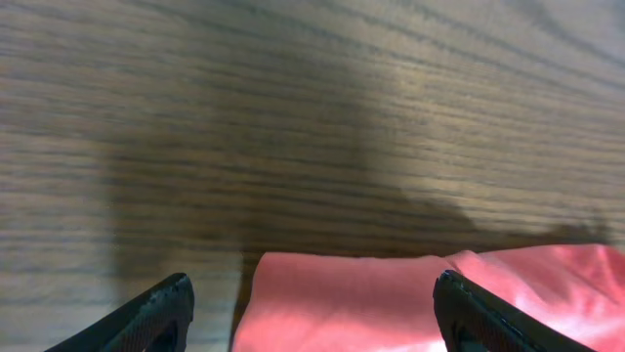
Q: Find the distance between the spot at (592, 199) and the camera. (Unit: metres)
A: The depth is 0.176 meters.
Q: Please report the distance between the lens and the counter at pixel (292, 98). (Unit: metres)
A: That's 0.134 meters.
Q: How far back from the lens is the T-shirt at pixel (392, 292) (metres)?
A: About 0.131 meters.
